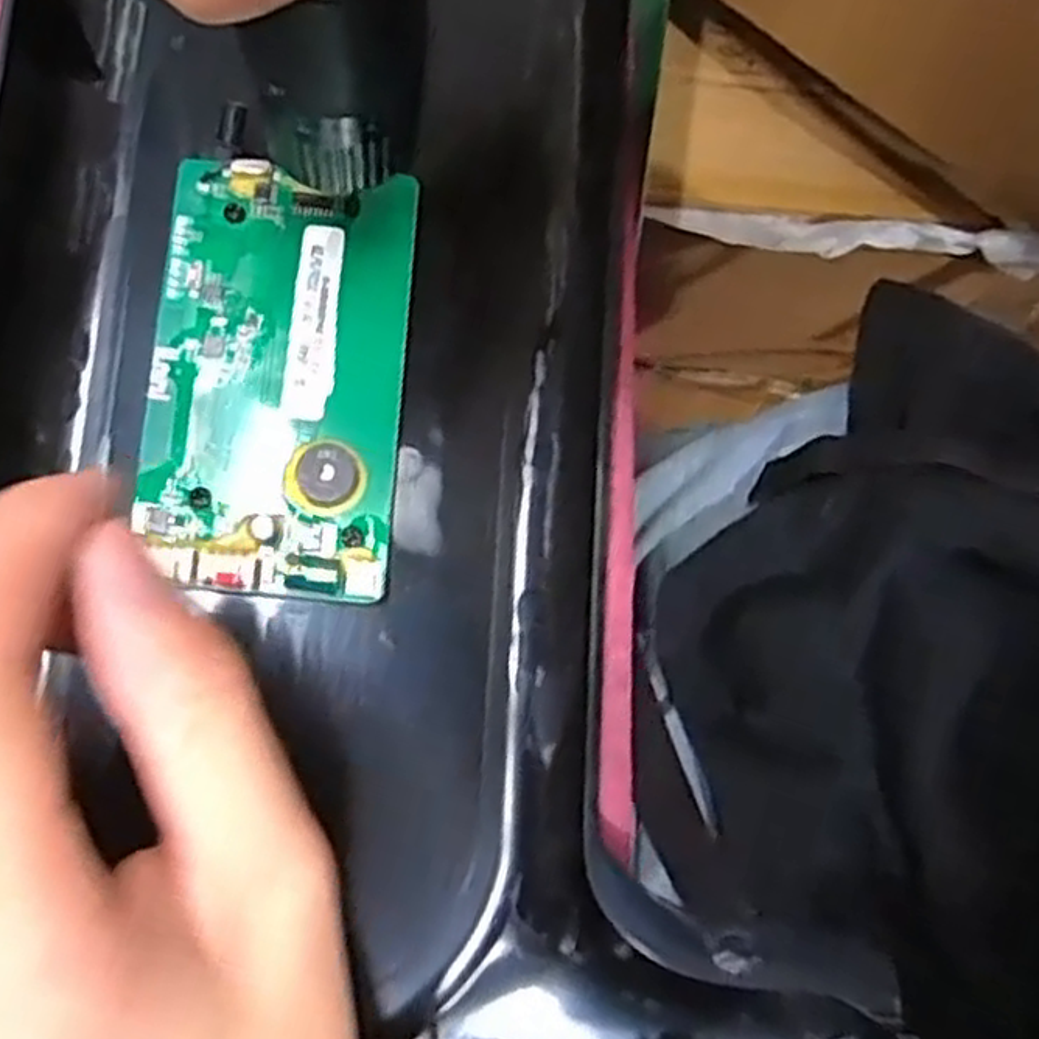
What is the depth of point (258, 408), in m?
0.242
